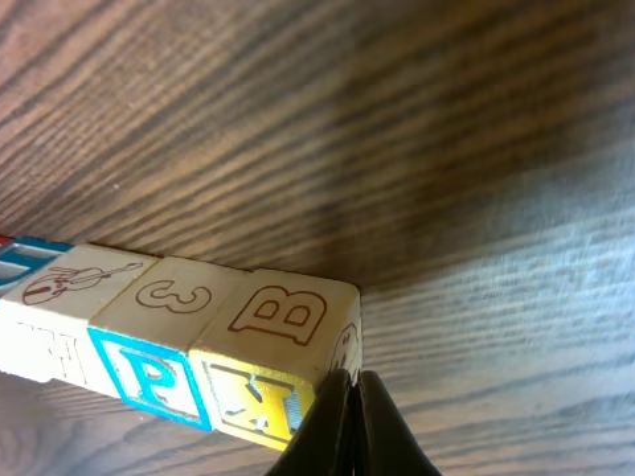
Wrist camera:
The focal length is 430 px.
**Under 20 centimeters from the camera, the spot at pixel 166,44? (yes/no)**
yes

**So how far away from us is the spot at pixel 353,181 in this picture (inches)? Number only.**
3.6

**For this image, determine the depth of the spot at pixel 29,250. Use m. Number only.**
0.142

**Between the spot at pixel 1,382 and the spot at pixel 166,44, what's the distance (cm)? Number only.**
22.6

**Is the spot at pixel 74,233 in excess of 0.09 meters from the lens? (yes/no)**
yes

